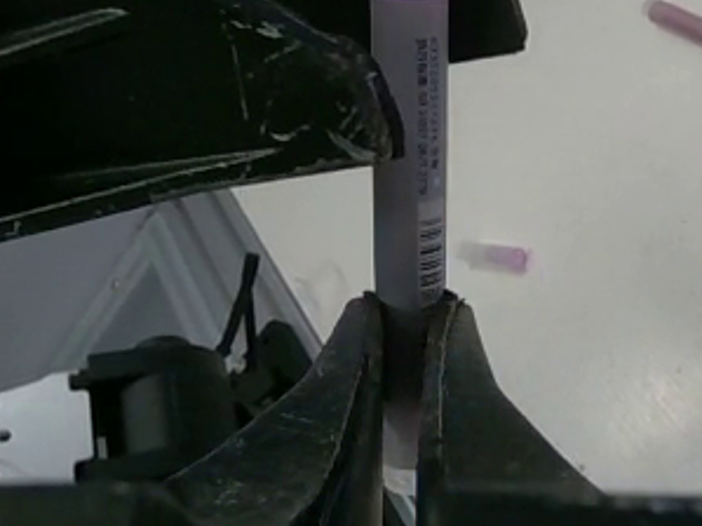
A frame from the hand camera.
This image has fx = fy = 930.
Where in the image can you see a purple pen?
[407, 97]
